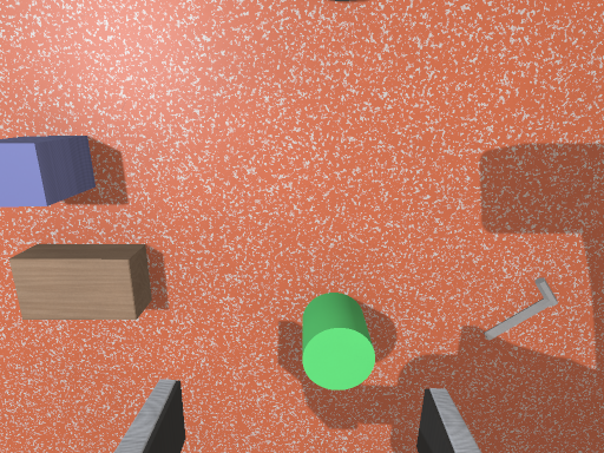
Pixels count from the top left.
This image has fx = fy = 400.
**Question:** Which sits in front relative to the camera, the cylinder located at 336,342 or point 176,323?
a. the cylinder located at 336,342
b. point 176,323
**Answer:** a.

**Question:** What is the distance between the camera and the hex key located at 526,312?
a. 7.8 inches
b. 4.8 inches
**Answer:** a.

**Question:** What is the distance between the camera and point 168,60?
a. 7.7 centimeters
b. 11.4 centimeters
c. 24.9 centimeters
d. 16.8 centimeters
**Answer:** d.

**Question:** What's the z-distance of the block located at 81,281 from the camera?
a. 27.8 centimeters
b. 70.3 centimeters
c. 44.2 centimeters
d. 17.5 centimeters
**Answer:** d.

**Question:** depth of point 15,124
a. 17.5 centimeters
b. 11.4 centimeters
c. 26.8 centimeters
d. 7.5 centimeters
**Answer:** a.

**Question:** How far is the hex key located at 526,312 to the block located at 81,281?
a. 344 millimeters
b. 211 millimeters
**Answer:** b.

